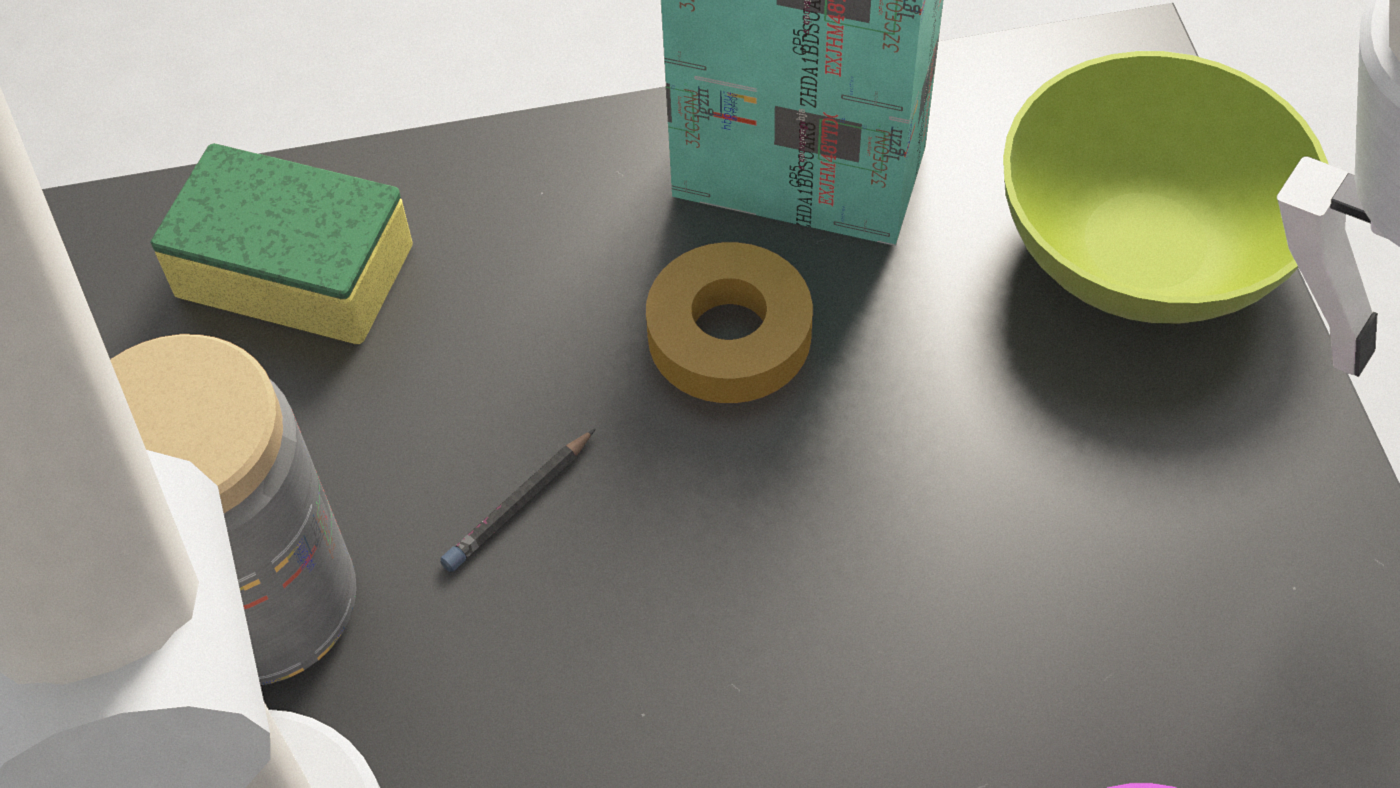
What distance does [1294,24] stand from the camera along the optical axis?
1.949 meters

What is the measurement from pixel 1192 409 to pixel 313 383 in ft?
1.216

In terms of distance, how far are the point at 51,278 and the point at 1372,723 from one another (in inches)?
20.47

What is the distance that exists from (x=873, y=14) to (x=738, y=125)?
3.81 inches

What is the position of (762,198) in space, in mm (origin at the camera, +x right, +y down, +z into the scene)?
(28, -87, 810)

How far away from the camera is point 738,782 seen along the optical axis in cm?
67.8

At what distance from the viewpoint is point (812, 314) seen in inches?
31.17

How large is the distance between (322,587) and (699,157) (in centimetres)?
25.6

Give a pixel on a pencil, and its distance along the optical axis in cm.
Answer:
(513, 504), 73.6 cm

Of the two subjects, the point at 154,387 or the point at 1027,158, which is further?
the point at 1027,158

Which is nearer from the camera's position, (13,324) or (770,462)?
(13,324)

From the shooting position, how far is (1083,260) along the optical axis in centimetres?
79.8

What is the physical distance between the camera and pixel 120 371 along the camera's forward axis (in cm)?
61.7

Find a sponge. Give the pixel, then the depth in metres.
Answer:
(284, 242), 0.770 metres

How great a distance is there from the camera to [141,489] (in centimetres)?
42.9

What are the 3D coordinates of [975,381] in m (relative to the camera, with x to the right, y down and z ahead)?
(0.116, -0.005, 0.771)

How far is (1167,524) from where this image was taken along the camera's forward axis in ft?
2.401

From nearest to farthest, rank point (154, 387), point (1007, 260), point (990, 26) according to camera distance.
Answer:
1. point (154, 387)
2. point (1007, 260)
3. point (990, 26)

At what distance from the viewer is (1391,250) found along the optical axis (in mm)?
1784
